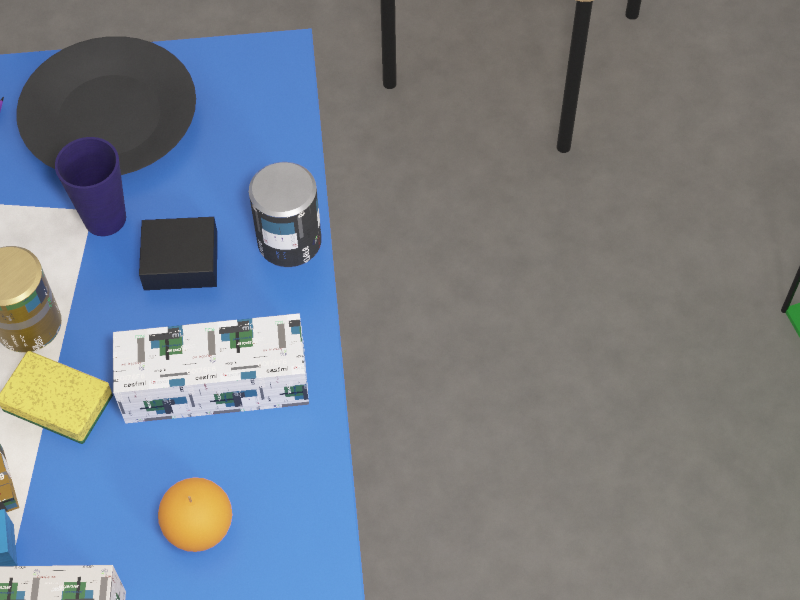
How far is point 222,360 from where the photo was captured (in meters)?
1.522

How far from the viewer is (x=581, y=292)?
8.890 feet

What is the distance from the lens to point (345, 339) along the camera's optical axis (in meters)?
2.663

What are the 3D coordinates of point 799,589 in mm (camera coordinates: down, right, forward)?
(478, 660, 2413)

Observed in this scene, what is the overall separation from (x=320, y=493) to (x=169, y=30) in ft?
5.733

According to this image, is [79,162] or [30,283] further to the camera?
[79,162]

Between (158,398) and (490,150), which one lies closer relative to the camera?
(158,398)

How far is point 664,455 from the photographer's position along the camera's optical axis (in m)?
2.539

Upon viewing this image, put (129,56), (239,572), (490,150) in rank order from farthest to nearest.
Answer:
(490,150)
(129,56)
(239,572)

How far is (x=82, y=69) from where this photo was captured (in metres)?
1.807

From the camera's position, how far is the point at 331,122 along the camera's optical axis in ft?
9.573

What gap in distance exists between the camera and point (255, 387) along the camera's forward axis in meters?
1.530

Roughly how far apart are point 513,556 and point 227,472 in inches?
39.89

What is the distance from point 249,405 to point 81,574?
10.40 inches

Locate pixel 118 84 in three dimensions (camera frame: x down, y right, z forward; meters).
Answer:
(-0.266, -0.347, 1.801)

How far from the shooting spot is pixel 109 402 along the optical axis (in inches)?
62.25

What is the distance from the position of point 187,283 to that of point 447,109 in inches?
54.31
